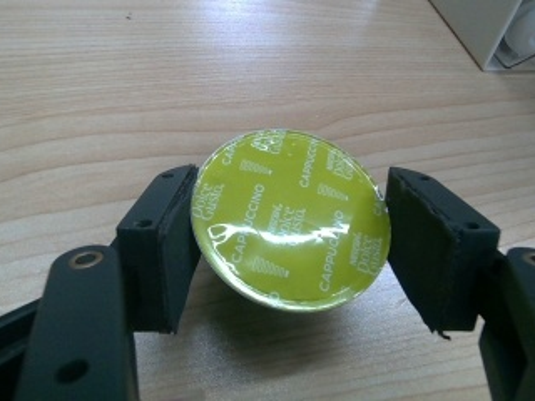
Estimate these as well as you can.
**How wide do my fingers need to spread to hold the green-lidded coffee capsule @ (290, 218)? Use mm. Number only.**
49

**What depth does the camera see the green-lidded coffee capsule @ (290, 218) at? Use mm. Number only.**
88

